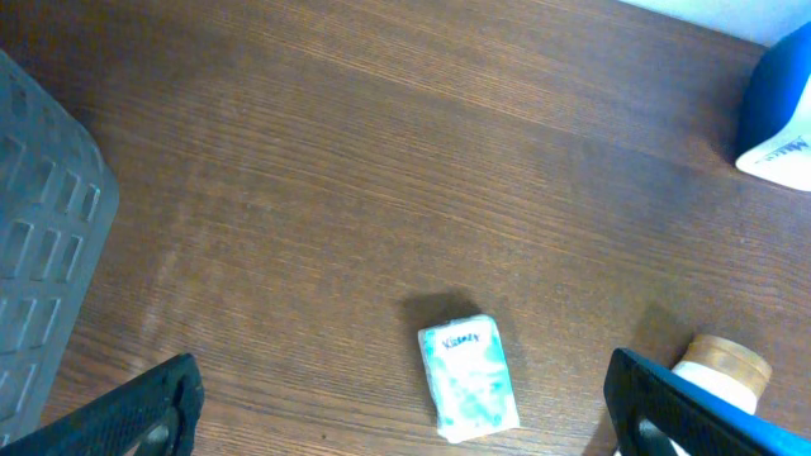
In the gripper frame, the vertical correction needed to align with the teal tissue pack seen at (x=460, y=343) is 12 cm down.
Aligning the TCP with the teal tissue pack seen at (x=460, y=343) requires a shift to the right.
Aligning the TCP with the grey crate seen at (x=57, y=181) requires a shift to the left.
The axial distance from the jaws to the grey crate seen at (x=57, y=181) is 13 cm.
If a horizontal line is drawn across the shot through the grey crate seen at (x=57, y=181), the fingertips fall below it.
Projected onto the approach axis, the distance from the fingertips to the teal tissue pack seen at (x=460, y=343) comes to 15 cm.
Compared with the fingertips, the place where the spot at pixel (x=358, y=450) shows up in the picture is lower.
